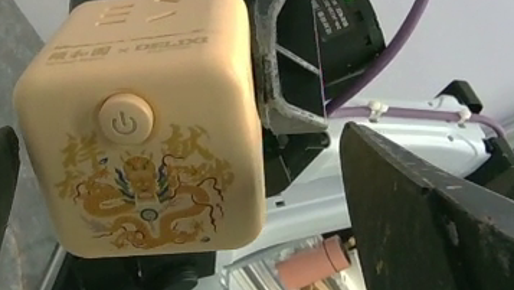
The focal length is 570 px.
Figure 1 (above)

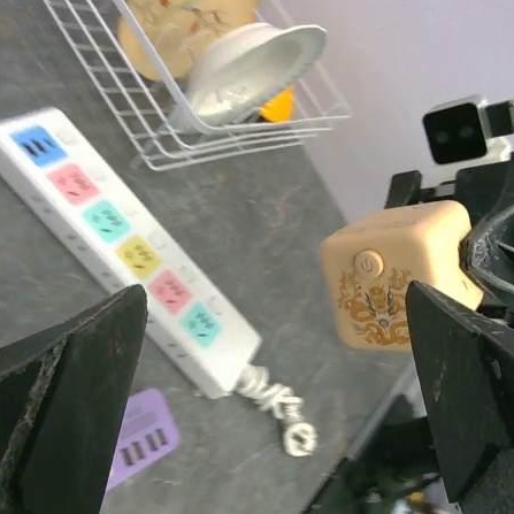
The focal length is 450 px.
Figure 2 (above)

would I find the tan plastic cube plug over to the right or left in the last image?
Right
